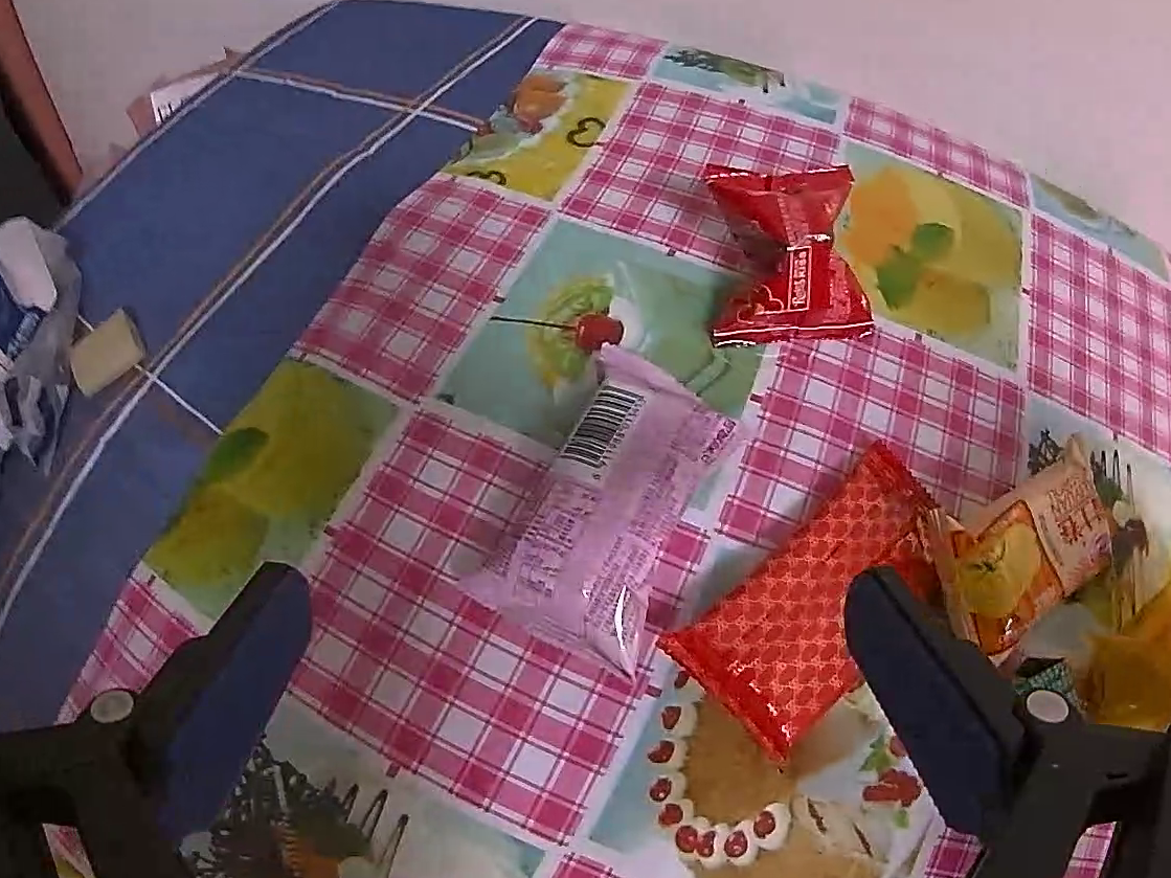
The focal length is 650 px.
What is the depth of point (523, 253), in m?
0.299
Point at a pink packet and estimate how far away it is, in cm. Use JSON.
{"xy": [573, 563], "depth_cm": 18.7}
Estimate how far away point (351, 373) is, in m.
0.263
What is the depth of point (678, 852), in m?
0.166
